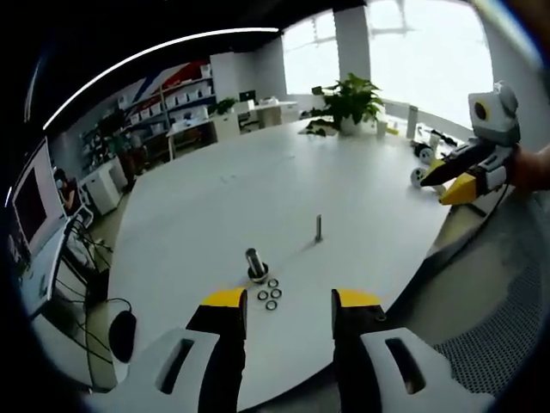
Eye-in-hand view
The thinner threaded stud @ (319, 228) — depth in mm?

331

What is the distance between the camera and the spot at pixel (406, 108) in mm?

1748

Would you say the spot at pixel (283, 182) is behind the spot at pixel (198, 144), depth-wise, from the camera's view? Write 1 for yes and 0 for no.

0

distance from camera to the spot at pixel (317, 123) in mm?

879

